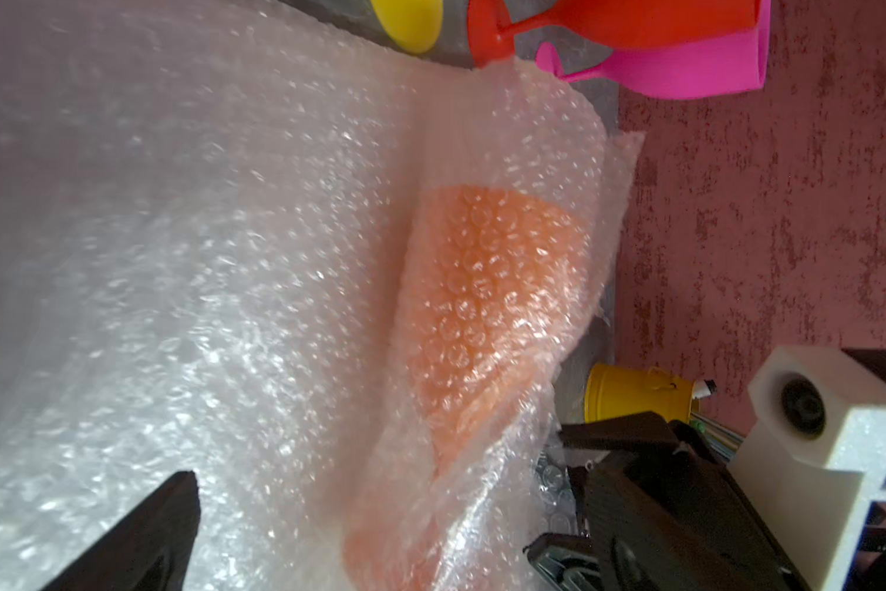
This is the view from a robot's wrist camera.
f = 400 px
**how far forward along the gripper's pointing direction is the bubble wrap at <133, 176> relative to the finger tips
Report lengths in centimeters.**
That'd be 6.3 centimeters.

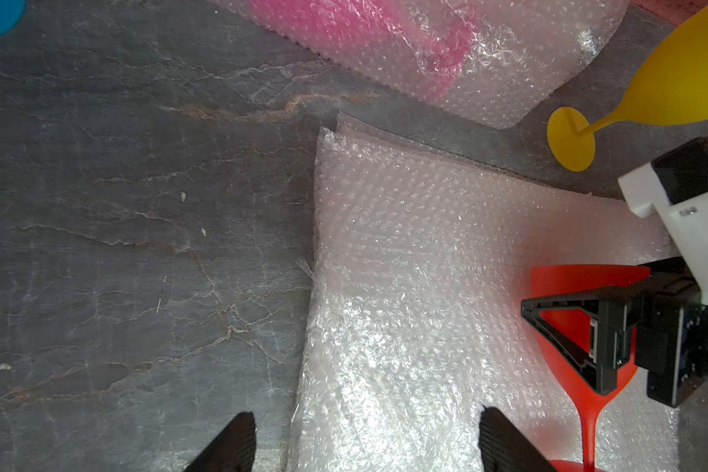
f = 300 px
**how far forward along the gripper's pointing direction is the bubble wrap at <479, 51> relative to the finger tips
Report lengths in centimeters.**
That'd be 21.0 centimeters.

